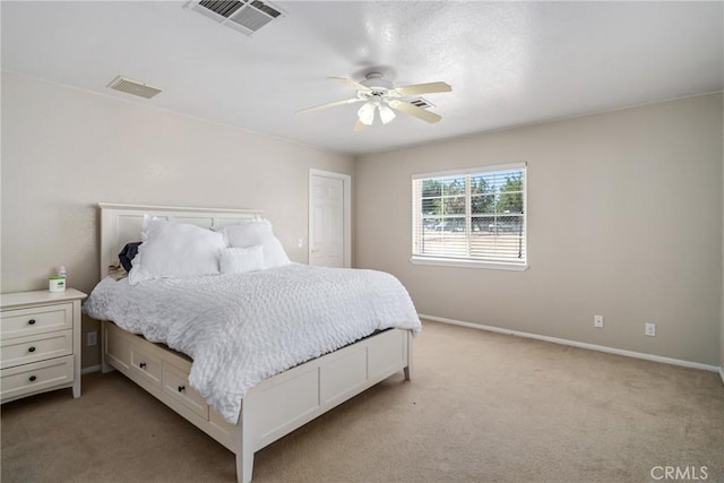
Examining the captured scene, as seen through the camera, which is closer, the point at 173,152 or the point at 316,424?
the point at 316,424

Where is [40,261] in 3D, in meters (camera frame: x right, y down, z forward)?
(-2.50, 0.16, 2.80)

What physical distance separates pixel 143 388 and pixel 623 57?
4.11 meters

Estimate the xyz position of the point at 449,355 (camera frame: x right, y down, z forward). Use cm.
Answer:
(85, 110, 348)

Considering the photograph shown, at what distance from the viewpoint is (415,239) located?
16.6 feet

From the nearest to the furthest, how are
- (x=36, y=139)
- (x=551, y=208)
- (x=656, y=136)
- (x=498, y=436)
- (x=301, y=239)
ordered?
(x=498, y=436) < (x=36, y=139) < (x=656, y=136) < (x=551, y=208) < (x=301, y=239)

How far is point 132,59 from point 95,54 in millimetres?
217

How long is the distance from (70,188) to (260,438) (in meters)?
2.59

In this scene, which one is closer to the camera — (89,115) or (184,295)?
(184,295)

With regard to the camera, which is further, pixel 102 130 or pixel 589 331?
pixel 589 331

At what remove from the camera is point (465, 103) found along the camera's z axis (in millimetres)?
3311

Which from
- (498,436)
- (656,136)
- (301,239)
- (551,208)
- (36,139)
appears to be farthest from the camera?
(301,239)

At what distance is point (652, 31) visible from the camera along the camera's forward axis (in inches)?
82.4

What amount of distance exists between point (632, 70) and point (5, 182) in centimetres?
466

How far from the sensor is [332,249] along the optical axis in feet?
17.6

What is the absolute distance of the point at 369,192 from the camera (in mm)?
5461

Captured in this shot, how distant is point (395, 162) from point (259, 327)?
12.5 ft

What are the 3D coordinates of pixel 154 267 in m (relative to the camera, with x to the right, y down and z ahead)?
(-1.58, 0.20, 2.75)

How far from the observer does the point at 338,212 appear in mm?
5480

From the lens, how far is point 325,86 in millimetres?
2912

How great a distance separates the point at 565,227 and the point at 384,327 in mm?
2432

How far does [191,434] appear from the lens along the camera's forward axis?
2152mm

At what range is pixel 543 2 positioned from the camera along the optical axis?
184 centimetres
